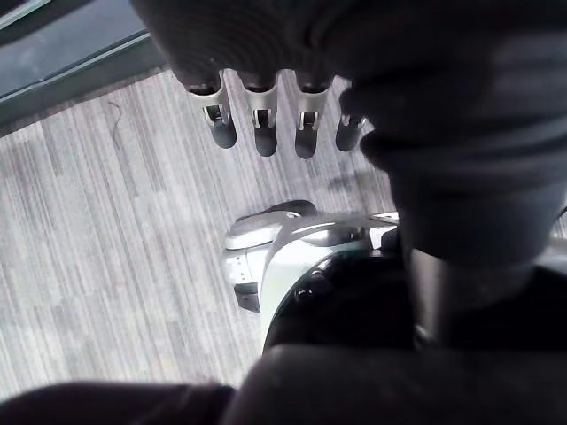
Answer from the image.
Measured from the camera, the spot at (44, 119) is 0.670 m away.
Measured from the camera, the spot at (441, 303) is 0.075 m away.
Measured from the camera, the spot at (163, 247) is 0.675 m away.
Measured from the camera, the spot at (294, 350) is 0.064 m away.
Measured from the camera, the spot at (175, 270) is 0.676 m away.
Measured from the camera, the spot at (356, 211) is 0.616 m away.
